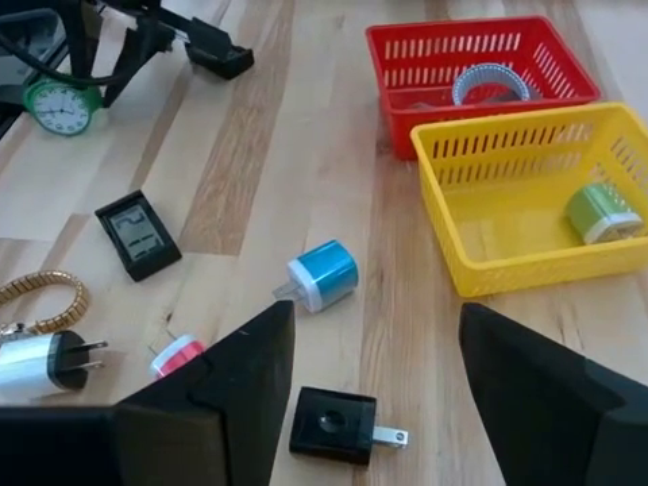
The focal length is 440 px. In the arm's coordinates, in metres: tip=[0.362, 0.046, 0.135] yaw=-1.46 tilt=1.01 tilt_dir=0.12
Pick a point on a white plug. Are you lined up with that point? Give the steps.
White plug: at (37, 358)
Where the gripper would land if lowered vertically: (362, 437)
Error right in the picture ≈ -0.171 m
Error up in the picture ≈ 0.039 m
Picture right, in the arm's axes = (cos(yaw), sin(yaw)) = (cos(-1.46), sin(-1.46)) = (0.111, -0.994)
Picture up, in the arm's axes = (-sin(yaw), cos(yaw)) = (0.994, 0.111)
Move = error right · picture right + error up · picture up = -0.171 · (0.111, -0.994) + 0.039 · (0.994, 0.111) = (0.020, 0.174) m
New position = tip + move = (0.362, 0.046) + (0.020, 0.174) = (0.382, 0.220) m
Length of the move = √(0.020² + 0.174²) = 0.175 m
Lined up (within 0.02 m)? 0.175 ≥ 0.02, so no
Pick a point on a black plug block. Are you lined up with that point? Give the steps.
Black plug block: at (335, 421)
Where the gripper would land if lowered vertically: (362, 437)
Error right in the picture ≈ -0.012 m
Error up in the picture ≈ 0.006 m
Picture right, in the arm's axes = (cos(yaw), sin(yaw)) = (cos(-1.46), sin(-1.46)) = (0.111, -0.994)
Picture up, in the arm's axes = (-sin(yaw), cos(yaw)) = (0.994, 0.111)
Move = error right · picture right + error up · picture up = -0.012 · (0.111, -0.994) + 0.006 · (0.994, 0.111) = (0.005, 0.013) m
New position = tip + move = (0.362, 0.046) + (0.005, 0.013) = (0.367, 0.059) m
Length of the move = √(0.005² + 0.013²) = 0.014 m
Lined up (within 0.02 m)? 0.014 < 0.02, so yes
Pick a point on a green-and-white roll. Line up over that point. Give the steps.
Green-and-white roll: at (604, 213)
Where the gripper would land if lowered vertically: (362, 437)
Error right in the picture ≈ 0.156 m
Error up in the picture ≈ 0.132 m
Picture right, in the arm's axes = (cos(yaw), sin(yaw)) = (cos(-1.46), sin(-1.46)) = (0.111, -0.994)
Picture up, in the arm's axes = (-sin(yaw), cos(yaw)) = (0.994, 0.111)
Move = error right · picture right + error up · picture up = 0.156 · (0.111, -0.994) + 0.132 · (0.994, 0.111) = (0.149, -0.140) m
New position = tip + move = (0.362, 0.046) + (0.149, -0.140) = (0.511, -0.094) m
Length of the move = √(0.149² + (-0.140)²) = 0.204 m
Lined up already (within 0.02 m)? 0.204 ≥ 0.02, so no
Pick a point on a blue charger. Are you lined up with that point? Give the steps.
Blue charger: at (324, 274)
Where the gripper would land if lowered vertically: (362, 437)
Error right in the picture ≈ -0.019 m
Error up in the picture ≈ 0.090 m
Picture right, in the arm's axes = (cos(yaw), sin(yaw)) = (cos(-1.46), sin(-1.46)) = (0.111, -0.994)
Picture up, in the arm's axes = (-sin(yaw), cos(yaw)) = (0.994, 0.111)
Move = error right · picture right + error up · picture up = -0.019 · (0.111, -0.994) + 0.090 · (0.994, 0.111) = (0.087, 0.029) m
New position = tip + move = (0.362, 0.046) + (0.087, 0.029) = (0.449, 0.075) m
Length of the move = √(0.087² + 0.029²) = 0.092 m
Lined up (within 0.02 m)? 0.092 ≥ 0.02, so no
